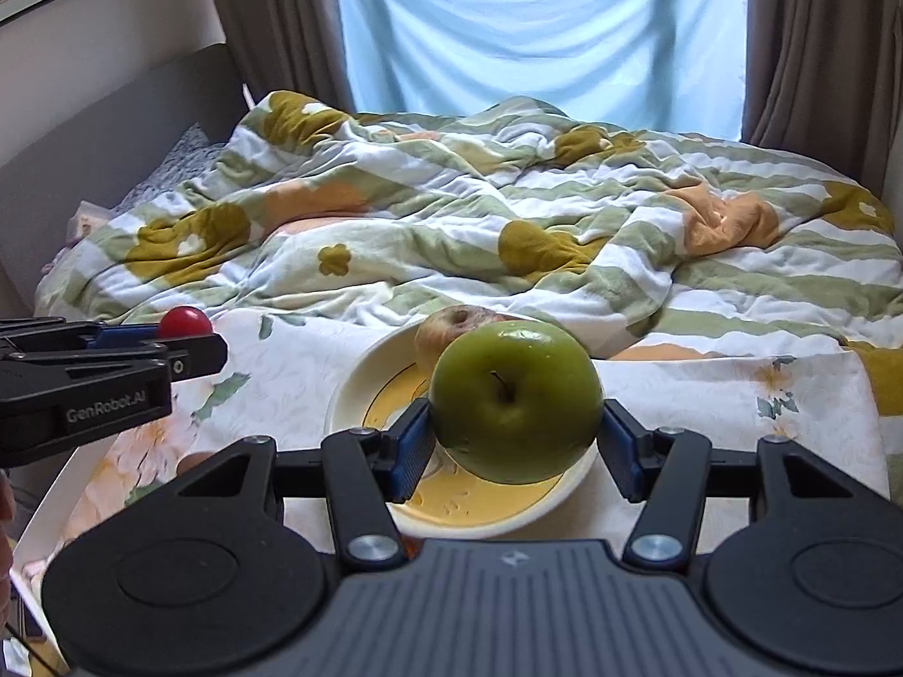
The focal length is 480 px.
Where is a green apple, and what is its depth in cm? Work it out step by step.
Position in the image: (514, 393)
Opposite edges: (433, 418), (600, 385)
Span in the image = sqrt((600 - 433)^2 + (418 - 385)^2) = 170 px
Physical span: about 4.3 cm
Depth = focal length * physical span / span in the image = 480 * 4.3 / 170 = 12.1 cm
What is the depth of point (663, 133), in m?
1.144
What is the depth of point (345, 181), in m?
0.932
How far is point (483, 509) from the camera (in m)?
0.291
